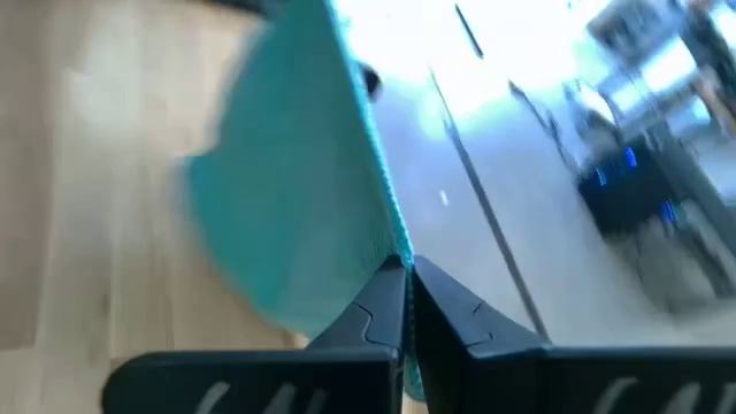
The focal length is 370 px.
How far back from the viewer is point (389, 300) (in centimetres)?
7.5

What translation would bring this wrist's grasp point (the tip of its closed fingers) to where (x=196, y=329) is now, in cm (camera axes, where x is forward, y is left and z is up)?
(20.3, 15.7, -8.3)

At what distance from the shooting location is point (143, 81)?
406 millimetres

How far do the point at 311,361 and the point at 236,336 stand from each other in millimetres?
325

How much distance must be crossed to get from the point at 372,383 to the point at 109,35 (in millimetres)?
527

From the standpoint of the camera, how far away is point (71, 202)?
0.316 meters

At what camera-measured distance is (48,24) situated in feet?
1.273

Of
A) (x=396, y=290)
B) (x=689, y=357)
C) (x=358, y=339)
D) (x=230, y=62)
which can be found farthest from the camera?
(x=230, y=62)

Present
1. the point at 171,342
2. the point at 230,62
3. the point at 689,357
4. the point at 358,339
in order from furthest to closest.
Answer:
the point at 230,62 → the point at 171,342 → the point at 358,339 → the point at 689,357

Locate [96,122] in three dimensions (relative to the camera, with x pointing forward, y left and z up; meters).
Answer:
(0.360, 0.267, 0.084)

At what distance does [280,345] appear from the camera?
33.7 centimetres

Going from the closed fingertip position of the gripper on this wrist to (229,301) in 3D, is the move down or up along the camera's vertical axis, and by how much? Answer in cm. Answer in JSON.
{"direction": "down", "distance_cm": 6.6}

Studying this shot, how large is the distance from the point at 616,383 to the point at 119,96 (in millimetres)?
470

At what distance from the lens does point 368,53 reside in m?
0.676

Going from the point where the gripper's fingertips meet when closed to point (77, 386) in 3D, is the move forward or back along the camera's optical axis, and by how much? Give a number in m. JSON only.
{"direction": "forward", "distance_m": 0.151}

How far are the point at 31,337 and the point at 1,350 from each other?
15 millimetres

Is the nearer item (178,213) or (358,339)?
(358,339)

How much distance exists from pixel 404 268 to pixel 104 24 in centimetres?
50.3

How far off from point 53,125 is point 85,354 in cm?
21.3

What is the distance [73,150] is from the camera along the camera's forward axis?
1.107ft

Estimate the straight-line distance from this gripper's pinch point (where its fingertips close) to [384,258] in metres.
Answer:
0.008

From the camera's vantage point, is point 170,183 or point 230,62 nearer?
point 170,183

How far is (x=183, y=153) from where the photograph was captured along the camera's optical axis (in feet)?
1.270

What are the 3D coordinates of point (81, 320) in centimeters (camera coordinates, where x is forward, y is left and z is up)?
(27.9, 21.8, -8.5)

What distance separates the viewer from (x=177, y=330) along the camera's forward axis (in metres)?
0.306

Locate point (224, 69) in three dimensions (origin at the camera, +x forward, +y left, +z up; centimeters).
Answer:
(47.1, 18.4, 17.7)

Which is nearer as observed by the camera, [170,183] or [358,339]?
[358,339]
